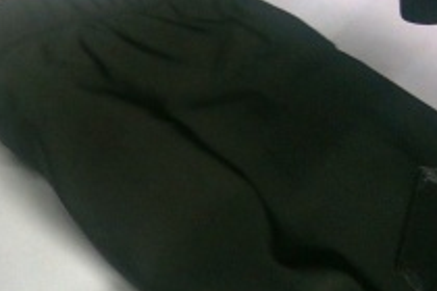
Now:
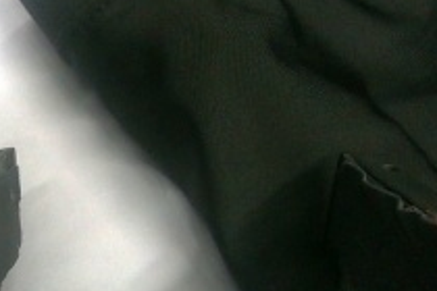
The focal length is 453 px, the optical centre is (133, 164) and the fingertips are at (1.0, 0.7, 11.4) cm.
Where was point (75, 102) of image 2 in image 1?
out of view
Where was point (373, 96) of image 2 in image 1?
[168, 110]
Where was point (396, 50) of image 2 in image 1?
[193, 79]
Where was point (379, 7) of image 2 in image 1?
[173, 55]
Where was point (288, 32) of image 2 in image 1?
[100, 75]
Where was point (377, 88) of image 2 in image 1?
[172, 105]
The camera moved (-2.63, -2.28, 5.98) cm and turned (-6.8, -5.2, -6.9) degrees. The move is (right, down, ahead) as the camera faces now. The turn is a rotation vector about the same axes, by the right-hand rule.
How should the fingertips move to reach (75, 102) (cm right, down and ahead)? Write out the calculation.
Same point in image 1: out of view, so can't triangulate
Depth ≈ 11.9 cm
Right of the camera = (x - centre x) × depth / focal length = (75 - 133) × 11.9 / 453 = -1.5 cm
Down from the camera = (y - centre y) × depth / focal length = (102 - 164) × 11.9 / 453 = -1.6 cm
Offset = (right, down, depth) - fingertips = (-1.5, -1.6, 11.9) - (1.0, 0.7, 11.4) = (-2.5, -2.3, 0.5) cm
Between the fingers? no
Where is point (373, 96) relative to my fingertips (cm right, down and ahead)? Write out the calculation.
Same point in image 1: (168, 110)
Lens distortion: small
Corrected for the turn = (168, 110) rotated by (6.8, 5.2, 6.9) degrees = (221, 61)
Parallax in x = 221 - 373 = -152 px
Pixels from centre = 221 - 133 = 88 px
Depth = (focal length × move right - pixels from centre × move ahead) / parallax = (453 × (-2.63) - 88 × 5.98) / (-152) = (-1191.39 - 526.24) / (-152) = -1717.63 / (-152) = 11.3 cm
Right of the camera = (x - centre x) × depth / focal length = (373 - 133) × 11.3 / 453 = 6.0 cm
Down from the camera = (y - centre y) × depth / focal length = (96 - 164) × 11.3 / 453 = -1.7 cm
Offset = (right, down, depth) - fingertips = (6.0, -1.7, 11.3) - (1.0, 0.7, 11.4) = (5.0, -2.4, -0.1) cm
Between the fingers? no
